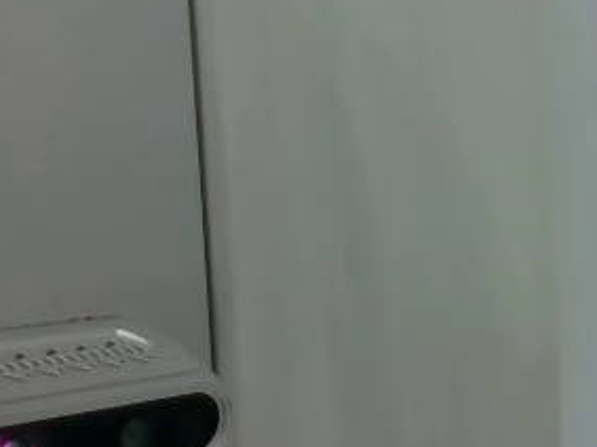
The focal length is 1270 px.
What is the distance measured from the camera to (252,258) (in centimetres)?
174.8

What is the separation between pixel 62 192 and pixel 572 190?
1264 mm

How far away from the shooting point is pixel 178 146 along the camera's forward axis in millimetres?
1899

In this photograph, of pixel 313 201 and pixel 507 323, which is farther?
pixel 313 201

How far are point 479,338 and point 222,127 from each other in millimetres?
745

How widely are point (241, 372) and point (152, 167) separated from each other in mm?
327

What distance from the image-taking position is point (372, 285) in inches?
54.44

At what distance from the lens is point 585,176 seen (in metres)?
0.686

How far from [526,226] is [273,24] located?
623 mm

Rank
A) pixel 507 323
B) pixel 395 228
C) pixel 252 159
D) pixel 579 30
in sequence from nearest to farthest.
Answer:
pixel 579 30 < pixel 507 323 < pixel 395 228 < pixel 252 159

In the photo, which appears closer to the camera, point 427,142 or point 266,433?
point 427,142

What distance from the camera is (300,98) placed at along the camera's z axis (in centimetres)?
153.3

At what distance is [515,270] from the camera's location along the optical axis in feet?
3.573

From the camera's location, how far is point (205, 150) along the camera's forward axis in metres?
1.895

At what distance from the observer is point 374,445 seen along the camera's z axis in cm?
141.0

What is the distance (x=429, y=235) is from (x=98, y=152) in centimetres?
75.6

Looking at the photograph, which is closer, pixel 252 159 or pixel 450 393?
pixel 450 393

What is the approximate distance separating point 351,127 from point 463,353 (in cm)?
32.3

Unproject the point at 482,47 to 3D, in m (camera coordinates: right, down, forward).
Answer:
(0.162, -0.156, 1.119)

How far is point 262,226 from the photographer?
169.1 cm

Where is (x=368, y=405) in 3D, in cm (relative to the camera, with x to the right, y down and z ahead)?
(7.7, 20.4, 142.0)

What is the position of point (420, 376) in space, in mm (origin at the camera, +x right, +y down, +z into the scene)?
(123, 155, 1285)

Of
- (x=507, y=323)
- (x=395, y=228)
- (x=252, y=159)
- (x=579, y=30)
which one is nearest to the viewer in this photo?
(x=579, y=30)
